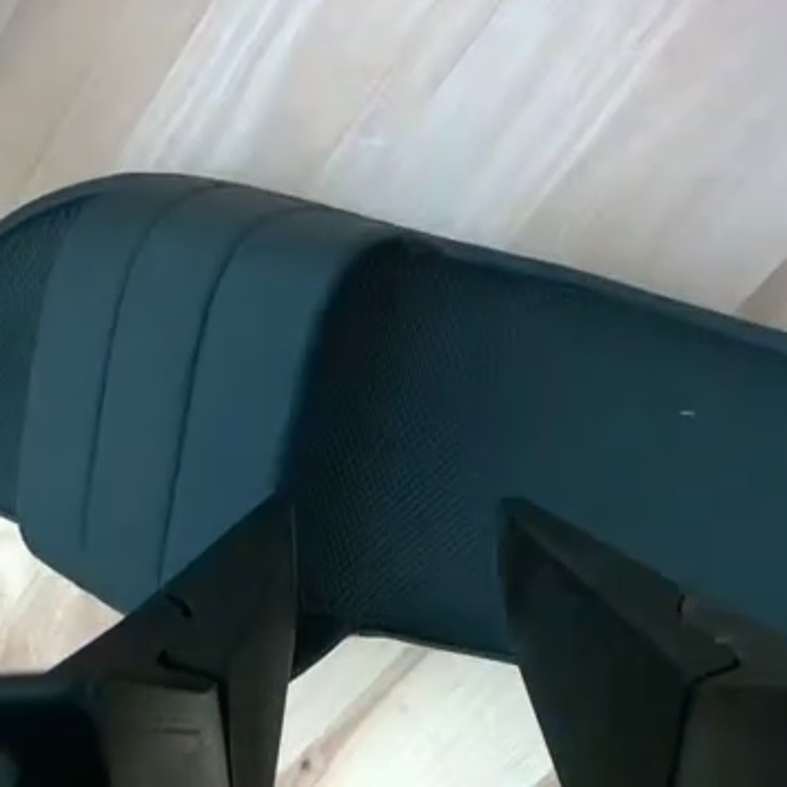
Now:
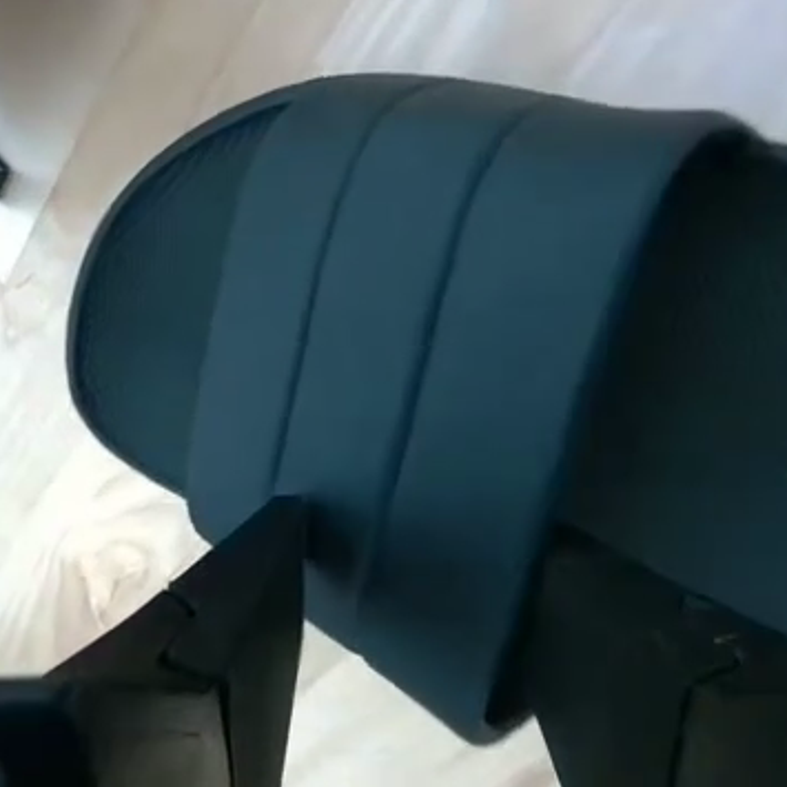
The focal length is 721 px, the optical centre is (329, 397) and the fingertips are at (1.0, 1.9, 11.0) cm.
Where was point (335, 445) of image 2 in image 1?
[128, 471]
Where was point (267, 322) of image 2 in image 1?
[71, 377]
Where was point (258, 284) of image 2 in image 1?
[63, 348]
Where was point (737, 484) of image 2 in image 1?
[447, 477]
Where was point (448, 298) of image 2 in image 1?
[200, 366]
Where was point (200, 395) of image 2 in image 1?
[23, 438]
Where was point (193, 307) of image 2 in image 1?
[21, 360]
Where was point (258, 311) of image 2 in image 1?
[64, 369]
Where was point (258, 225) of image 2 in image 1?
[61, 301]
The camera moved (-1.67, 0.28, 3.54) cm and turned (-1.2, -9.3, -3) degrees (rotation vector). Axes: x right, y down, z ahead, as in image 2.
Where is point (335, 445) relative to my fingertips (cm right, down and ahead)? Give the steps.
Match in image 1: (128, 471)
Lens distortion: small
Corrected for the turn = (128, 471) rotated by (1.2, 9.3, 3) degrees = (247, 446)
Parallax in x = 247 - 335 = -88 px
Pixels from centre = 247 - 329 = -82 px
Depth = (focal length × move right - pixels from centre × move ahead) / parallax = (721 × (-1.67) - (-82) × 3.54) / (-88) = (-1204.07 - (-290.28)) / (-88) = -913.79 / (-88) = 10.4 cm
Right of the camera = (x - centre x) × depth / focal length = (335 - 329) × 10.4 / 721 = 0.1 cm
Down from the camera = (y - centre y) × depth / focal length = (445 - 397) × 10.4 / 721 = 0.7 cm
From the fingertips = (right, down, depth) - fingertips = (0.1, 0.7, 10.4) - (1.0, 1.9, 11.0) = (-0.9, -1.2, -0.6) cm
Between the fingers? maybe
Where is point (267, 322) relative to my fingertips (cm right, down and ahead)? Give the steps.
Match in image 1: (71, 377)
Lens distortion: small
Corrected for the turn = (71, 377) rotated by (1.2, 9.3, 3) degrees = (198, 353)
Parallax in x = 198 - 267 = -69 px
Pixels from centre = 198 - 329 = -131 px
Depth = (focal length × move right - pixels from centre × move ahead) / parallax = (721 × (-1.67) - (-131) × 3.54) / (-69) = (-1204.07 - (-463.74)) / (-69) = -740.33 / (-69) = 10.7 cm
Right of the camera = (x - centre x) × depth / focal length = (267 - 329) × 10.7 / 721 = -0.9 cm
Down from the camera = (y - centre y) × depth / focal length = (322 - 397) × 10.7 / 721 = -1.1 cm
From the fingertips = (right, down, depth) - fingertips = (-0.9, -1.1, 10.7) - (1.0, 1.9, 11.0) = (-1.9, -3.0, -0.3) cm
Between the fingers? no
